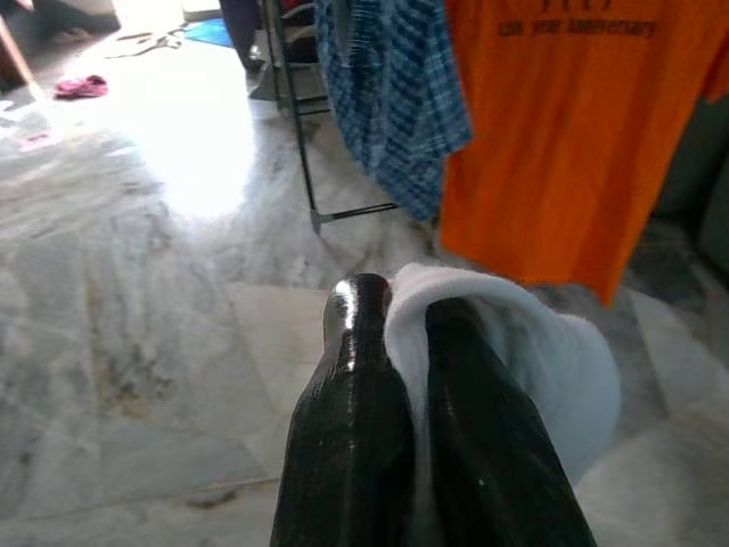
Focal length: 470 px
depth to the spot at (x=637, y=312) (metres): 1.000
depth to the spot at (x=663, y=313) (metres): 0.996
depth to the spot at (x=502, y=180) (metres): 0.843
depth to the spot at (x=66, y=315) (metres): 1.037
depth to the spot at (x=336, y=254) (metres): 1.162
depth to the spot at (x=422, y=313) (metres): 0.069
